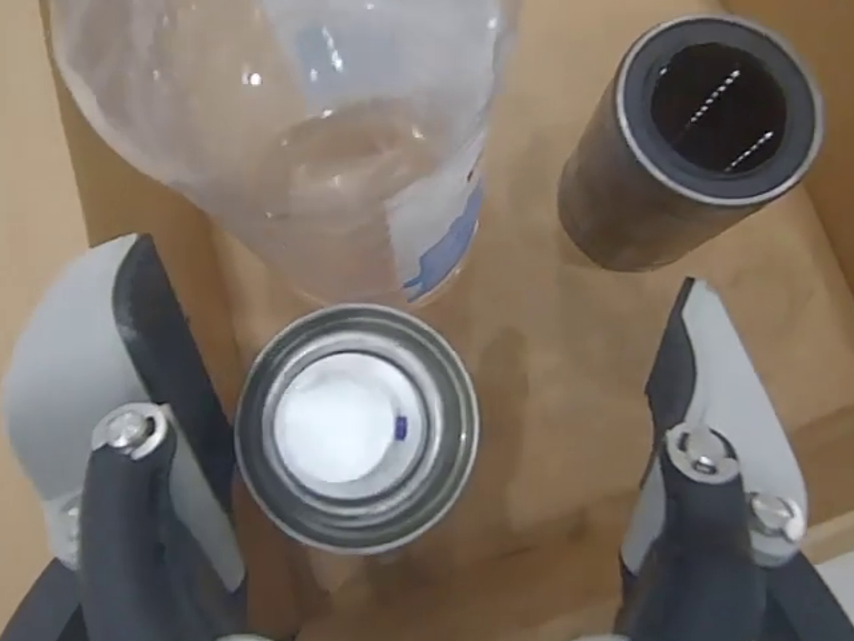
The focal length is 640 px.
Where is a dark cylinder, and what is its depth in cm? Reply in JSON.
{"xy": [709, 119], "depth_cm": 17.0}
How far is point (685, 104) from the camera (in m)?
0.168
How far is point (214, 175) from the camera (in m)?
0.083
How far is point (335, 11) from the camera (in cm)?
7.1
